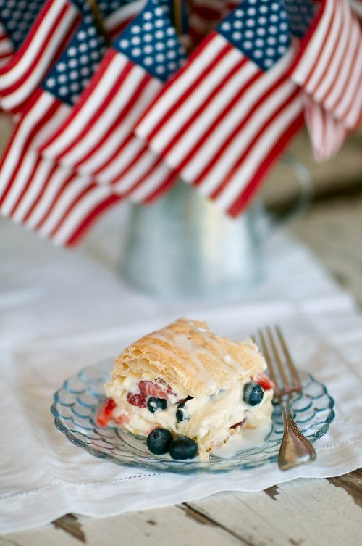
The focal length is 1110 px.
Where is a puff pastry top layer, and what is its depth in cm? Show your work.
Position in the image: (190, 359)
Endpoints: (118, 357), (264, 360)
Span in pixels = √((264 - 118)² + (360 - 357)²) = 146 px
True span ≈ 8.6 cm
Distance from the camera = focal length × true span / span in pixels = 1110 × 8.6 / 146 = 65.4 cm
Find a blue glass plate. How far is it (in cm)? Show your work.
Position in the image: (136, 450)
Endpoints: (56, 422), (325, 431)
Span in pixels = √((325 - 56)² + (431 - 422)²) = 269 px
True span ≈ 16.0 cm
Distance from the camera = focal length × true span / span in pixels = 1110 × 16.0 / 269 = 66.0 cm
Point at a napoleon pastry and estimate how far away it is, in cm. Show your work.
Position in the image: (189, 386)
Endpoints: (106, 385), (271, 388)
Span in pixels = √((271 - 106)² + (388 - 385)²) = 165 px
True span ≈ 9.7 cm
Distance from the camera = focal length × true span / span in pixels = 1110 × 9.7 / 165 = 65.3 cm
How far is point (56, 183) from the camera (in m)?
0.872
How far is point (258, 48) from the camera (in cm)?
79.7
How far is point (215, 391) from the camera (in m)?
0.633
